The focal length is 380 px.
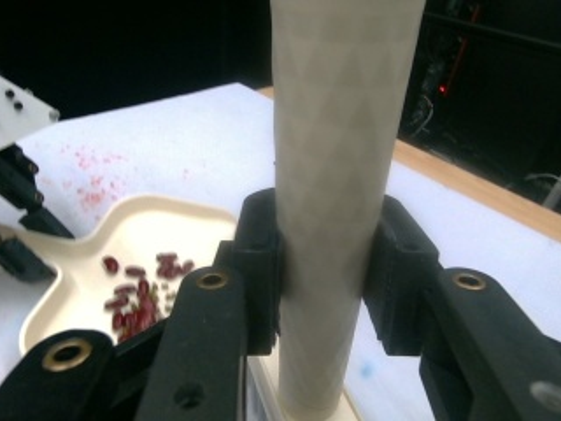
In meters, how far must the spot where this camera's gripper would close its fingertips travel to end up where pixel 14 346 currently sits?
0.236

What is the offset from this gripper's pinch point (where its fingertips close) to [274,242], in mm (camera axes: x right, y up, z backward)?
(-12, 0, 33)

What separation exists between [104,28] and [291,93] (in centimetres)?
116.3

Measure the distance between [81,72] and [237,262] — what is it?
1.148m

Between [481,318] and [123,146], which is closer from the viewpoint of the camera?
[481,318]

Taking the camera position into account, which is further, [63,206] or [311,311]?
[63,206]

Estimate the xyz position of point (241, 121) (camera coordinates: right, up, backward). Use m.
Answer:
(-0.055, 0.125, -0.538)

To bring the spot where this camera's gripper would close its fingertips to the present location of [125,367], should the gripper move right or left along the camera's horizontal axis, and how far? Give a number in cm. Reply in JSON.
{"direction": "left", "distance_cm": 3.7}

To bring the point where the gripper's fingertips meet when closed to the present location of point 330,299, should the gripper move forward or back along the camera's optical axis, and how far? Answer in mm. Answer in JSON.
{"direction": "back", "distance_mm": 23}

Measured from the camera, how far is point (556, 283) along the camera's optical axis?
335 millimetres

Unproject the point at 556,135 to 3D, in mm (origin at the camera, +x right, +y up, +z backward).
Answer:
(1070, 289, -1447)

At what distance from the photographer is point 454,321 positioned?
0.202 feet

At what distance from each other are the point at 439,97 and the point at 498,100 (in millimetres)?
306

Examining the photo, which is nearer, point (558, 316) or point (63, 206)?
point (558, 316)

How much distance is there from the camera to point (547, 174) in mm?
1485

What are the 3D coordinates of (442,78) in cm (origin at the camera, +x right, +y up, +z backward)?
(78.9, 64.4, -183.1)

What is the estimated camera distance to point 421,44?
1.678m

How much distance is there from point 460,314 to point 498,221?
0.399 metres

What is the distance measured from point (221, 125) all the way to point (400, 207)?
45.9cm

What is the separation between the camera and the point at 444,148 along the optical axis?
1.950 meters

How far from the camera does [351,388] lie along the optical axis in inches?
9.49

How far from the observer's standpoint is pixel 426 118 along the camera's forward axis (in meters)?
1.830

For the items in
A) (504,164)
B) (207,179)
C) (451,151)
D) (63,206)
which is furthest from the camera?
(451,151)

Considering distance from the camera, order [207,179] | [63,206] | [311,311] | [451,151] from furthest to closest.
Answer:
[451,151] > [207,179] > [63,206] > [311,311]

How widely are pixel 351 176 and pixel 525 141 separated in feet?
5.983

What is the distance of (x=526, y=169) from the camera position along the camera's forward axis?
1582 mm

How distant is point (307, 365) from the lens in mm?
103
